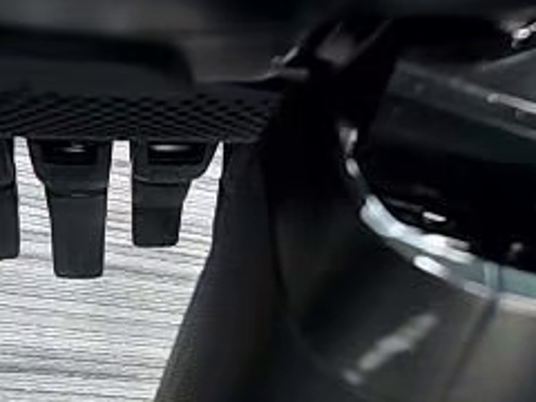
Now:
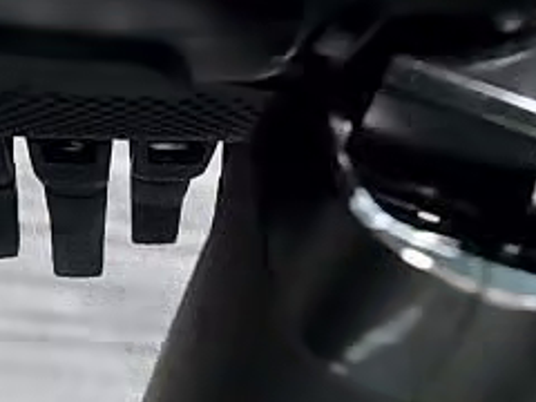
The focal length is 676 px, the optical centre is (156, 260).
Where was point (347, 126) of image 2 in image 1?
on the gripper
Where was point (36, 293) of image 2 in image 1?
out of view
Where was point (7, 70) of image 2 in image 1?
on the gripper
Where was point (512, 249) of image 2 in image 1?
on the gripper
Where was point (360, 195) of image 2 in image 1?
on the gripper
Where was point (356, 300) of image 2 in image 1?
on the gripper
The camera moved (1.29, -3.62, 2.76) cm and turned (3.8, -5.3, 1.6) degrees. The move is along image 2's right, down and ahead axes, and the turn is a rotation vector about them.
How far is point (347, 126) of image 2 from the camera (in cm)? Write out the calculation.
Match in image 1: it moves with the camera, so can't triangulate
Estimated depth: about 6.0 cm
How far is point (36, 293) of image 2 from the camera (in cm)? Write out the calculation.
Match in image 1: out of view, so can't triangulate
Estimated depth: about 58.3 cm
